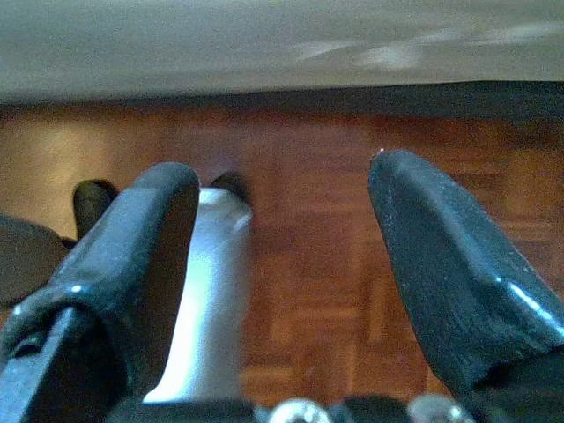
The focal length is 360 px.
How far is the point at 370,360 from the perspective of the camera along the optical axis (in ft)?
2.40

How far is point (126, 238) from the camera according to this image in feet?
0.20

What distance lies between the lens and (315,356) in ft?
2.39

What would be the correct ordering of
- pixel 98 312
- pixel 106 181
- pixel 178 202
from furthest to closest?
pixel 106 181, pixel 178 202, pixel 98 312

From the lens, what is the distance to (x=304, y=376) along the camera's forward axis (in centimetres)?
74.3

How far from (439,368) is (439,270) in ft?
0.06

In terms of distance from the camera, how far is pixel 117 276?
2.21 inches

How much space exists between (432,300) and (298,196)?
1.910 feet

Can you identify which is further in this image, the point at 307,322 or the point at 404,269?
the point at 307,322

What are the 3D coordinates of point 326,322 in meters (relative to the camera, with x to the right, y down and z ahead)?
(0.088, 0.230, 0.707)

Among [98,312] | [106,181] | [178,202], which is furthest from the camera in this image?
[106,181]

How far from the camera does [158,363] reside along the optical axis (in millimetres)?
68

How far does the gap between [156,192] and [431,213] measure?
0.06m

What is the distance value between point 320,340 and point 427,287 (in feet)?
2.29

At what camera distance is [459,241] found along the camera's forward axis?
61 mm

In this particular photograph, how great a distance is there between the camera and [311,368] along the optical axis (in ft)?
2.42

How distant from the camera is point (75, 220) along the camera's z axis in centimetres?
61.0

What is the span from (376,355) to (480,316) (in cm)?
74.6

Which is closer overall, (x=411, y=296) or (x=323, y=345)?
(x=411, y=296)

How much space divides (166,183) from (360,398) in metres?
0.06

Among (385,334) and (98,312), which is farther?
(385,334)

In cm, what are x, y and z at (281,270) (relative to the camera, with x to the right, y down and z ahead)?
(-0.2, 12.1, 68.0)

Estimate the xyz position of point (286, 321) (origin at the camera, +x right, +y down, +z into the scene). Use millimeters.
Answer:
(8, 226, 707)
